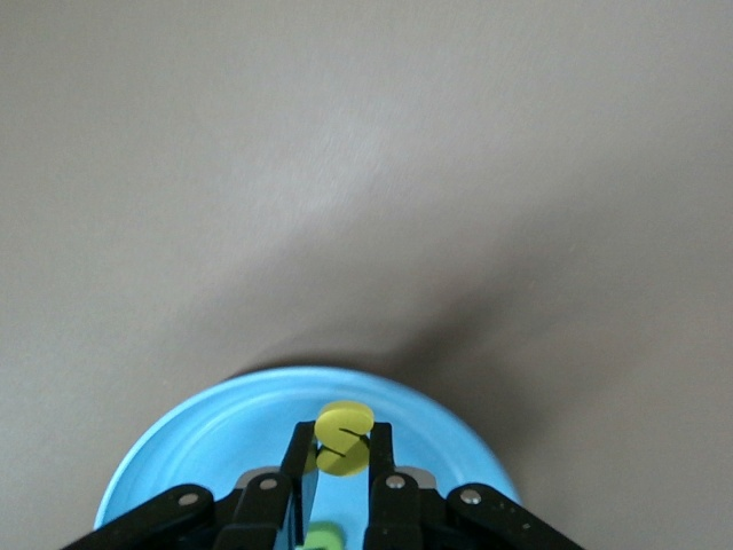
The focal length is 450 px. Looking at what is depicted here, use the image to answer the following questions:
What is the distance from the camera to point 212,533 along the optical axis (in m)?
0.106

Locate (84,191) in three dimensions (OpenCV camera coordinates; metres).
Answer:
(-0.130, -0.040, 0.200)

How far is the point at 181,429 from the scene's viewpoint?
0.198 meters

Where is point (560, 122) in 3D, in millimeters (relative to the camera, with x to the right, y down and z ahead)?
(85, -70, 197)

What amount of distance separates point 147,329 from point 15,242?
72 mm

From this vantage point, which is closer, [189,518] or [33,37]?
[189,518]

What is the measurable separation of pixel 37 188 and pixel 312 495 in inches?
7.15

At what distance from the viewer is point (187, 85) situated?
19.5 centimetres

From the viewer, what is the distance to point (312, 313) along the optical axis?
0.207 m

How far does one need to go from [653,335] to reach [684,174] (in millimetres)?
75

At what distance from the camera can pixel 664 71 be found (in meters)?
0.194

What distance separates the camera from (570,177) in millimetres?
200

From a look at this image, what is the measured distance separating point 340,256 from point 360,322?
0.106 feet

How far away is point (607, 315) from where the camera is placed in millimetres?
207

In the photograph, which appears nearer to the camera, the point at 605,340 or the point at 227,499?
the point at 227,499

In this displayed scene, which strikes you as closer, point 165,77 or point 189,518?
point 189,518

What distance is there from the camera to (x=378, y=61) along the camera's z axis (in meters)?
0.193
